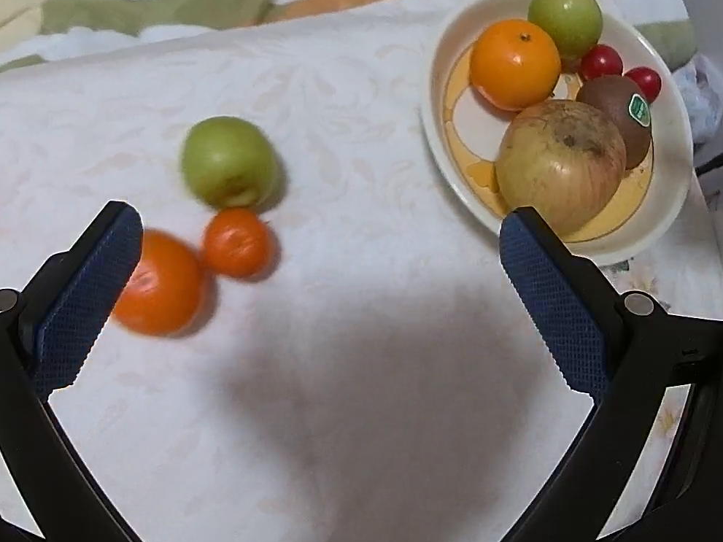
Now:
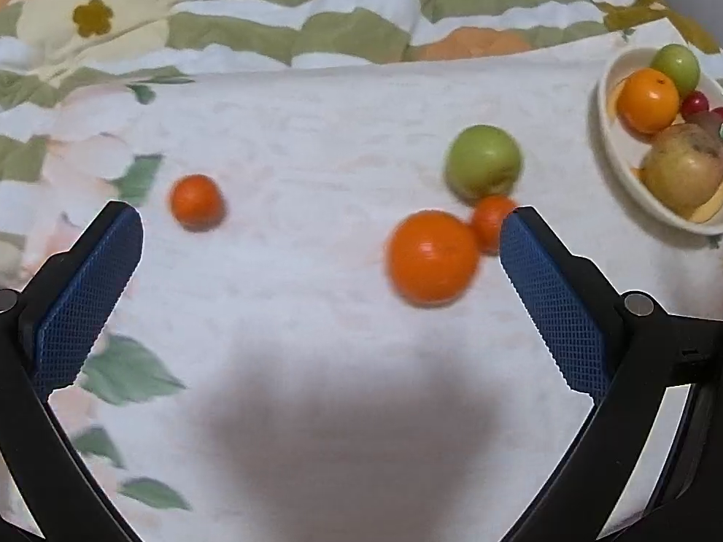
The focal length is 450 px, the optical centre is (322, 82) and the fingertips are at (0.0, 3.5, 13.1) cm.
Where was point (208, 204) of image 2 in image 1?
out of view
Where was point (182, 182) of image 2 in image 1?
out of view
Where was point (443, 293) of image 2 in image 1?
[168, 327]
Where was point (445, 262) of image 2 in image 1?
[160, 294]
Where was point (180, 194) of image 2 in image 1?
out of view
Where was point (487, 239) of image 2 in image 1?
[219, 264]
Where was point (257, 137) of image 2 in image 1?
[23, 137]
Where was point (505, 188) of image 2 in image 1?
[254, 199]
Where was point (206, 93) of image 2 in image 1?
out of view
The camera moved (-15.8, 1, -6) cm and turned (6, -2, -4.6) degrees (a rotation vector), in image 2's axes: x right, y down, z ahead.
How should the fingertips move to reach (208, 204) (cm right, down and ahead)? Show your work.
In image 1: out of view, so can't triangulate
Depth by eye ≈ 26.9 cm
Right of the camera ≈ -7.2 cm
Down from the camera ≈ 7.7 cm
Offset = (right, down, depth) - fingertips = (-7.2, 7.7, 26.9) - (0.0, 3.5, 13.1) = (-7.2, 4.2, 13.8) cm
Would the fingertips close on that exact spot? no
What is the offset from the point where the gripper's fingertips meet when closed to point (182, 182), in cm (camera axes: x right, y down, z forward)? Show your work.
In image 1: out of view, so can't triangulate
Depth by eye ≈ 27.1 cm
Right of the camera ≈ -8.9 cm
Down from the camera ≈ 6.4 cm
Offset = (right, down, depth) - fingertips = (-8.9, 6.4, 27.1) - (0.0, 3.5, 13.1) = (-8.9, 2.9, 14.0) cm
Would the fingertips close on that exact spot? no
